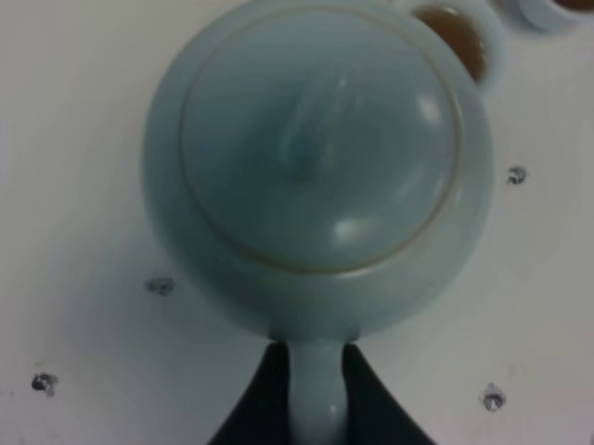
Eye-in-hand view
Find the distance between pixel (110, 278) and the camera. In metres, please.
~0.273 m

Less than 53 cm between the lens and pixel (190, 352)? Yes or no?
Yes

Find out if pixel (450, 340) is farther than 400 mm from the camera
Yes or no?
No

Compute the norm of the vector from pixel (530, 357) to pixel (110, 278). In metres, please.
~0.209 m

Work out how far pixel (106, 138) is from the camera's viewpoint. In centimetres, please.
~28.1 cm

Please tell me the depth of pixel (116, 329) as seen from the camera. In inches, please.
~10.6 in

